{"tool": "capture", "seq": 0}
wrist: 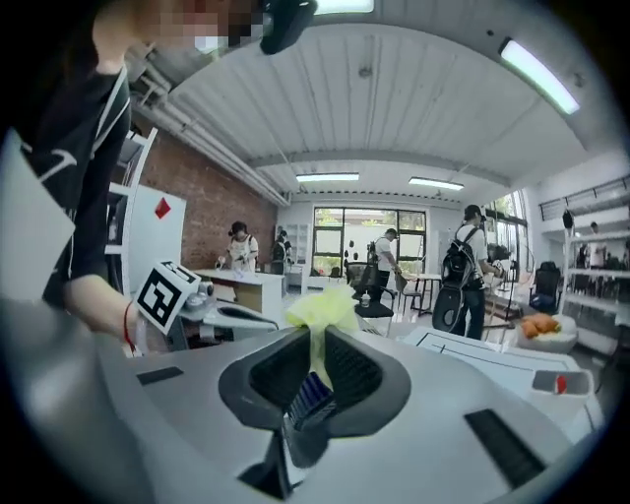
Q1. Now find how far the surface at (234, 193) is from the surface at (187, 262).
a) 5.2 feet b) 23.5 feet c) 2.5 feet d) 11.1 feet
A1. a

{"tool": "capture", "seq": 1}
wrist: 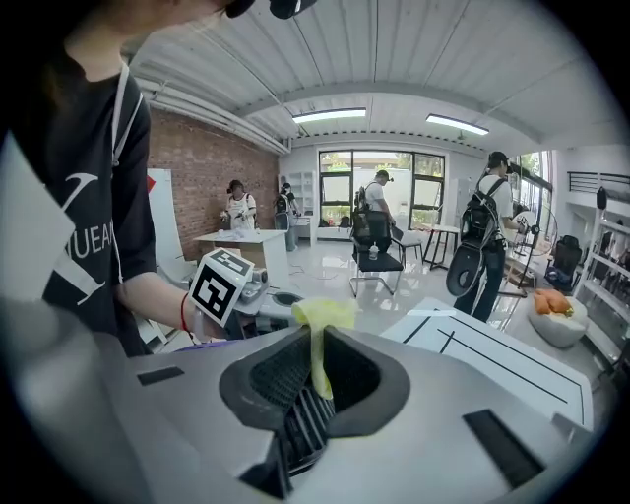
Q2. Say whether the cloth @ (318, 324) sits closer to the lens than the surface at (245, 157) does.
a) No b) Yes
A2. b

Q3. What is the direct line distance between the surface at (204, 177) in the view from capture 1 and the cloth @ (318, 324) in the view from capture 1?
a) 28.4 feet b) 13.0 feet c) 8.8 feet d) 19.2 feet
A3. c

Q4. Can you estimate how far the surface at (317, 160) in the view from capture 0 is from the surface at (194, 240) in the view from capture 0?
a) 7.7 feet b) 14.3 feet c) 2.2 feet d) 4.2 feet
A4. a

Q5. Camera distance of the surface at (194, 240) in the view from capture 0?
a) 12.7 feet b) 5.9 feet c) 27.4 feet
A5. b

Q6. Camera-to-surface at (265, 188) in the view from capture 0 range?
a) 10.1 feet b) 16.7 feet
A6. a

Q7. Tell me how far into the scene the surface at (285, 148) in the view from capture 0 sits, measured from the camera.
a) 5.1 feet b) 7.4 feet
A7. b

